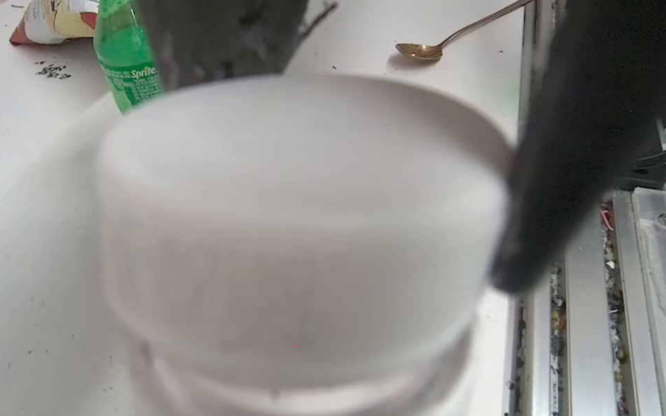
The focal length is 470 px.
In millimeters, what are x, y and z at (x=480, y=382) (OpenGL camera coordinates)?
(78, -88, -254)

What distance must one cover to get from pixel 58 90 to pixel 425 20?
0.405m

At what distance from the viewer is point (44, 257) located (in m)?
0.325

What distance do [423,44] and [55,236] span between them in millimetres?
384

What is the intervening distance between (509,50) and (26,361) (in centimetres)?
47.5

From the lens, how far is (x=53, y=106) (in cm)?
46.7

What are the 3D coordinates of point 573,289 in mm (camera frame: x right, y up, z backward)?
(144, -47, -292)

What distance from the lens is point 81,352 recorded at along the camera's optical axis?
0.888ft

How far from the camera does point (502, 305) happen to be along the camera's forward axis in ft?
0.941

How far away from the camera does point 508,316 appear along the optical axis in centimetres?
28.1

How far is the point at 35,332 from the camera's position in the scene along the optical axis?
0.281 meters

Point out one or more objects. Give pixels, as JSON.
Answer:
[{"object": "white cap", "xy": [300, 204]}]

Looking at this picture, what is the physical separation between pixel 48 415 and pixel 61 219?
0.156m

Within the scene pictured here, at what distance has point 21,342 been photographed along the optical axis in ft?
0.907

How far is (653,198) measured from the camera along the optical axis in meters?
0.336
